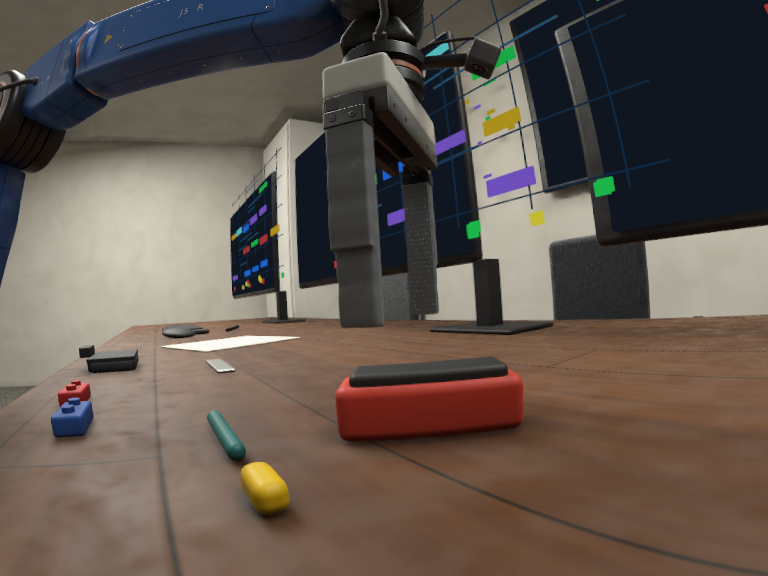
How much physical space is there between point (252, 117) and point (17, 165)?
4.59m

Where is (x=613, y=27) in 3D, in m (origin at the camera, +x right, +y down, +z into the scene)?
(0.493, -0.560, 0.616)

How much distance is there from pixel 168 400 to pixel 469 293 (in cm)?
311.5

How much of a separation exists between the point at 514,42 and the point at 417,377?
322.2 cm

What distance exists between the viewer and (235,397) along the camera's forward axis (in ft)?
1.30

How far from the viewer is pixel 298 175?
75.56 inches

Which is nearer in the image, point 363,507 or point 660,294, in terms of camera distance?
point 363,507

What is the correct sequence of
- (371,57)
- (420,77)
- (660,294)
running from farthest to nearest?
(660,294) → (420,77) → (371,57)

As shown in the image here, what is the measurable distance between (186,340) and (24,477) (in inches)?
43.86

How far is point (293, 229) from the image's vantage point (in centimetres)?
411.0

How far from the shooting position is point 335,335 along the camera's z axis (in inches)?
44.79

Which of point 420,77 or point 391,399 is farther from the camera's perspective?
point 420,77

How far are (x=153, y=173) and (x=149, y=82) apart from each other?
5.17 meters

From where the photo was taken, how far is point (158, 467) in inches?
7.90

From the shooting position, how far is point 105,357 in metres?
0.55

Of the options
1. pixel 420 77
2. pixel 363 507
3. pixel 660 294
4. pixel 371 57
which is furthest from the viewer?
pixel 660 294

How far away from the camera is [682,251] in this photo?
181.4cm

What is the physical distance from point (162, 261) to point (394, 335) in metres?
4.56

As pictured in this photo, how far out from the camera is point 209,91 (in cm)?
356.7

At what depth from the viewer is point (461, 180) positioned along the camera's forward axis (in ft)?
3.20

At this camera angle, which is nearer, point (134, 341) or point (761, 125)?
point (761, 125)

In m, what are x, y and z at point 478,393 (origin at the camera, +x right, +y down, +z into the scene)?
(0.063, 0.070, 0.250)

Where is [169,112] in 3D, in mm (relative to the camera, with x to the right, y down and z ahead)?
(-2505, -2049, 3819)
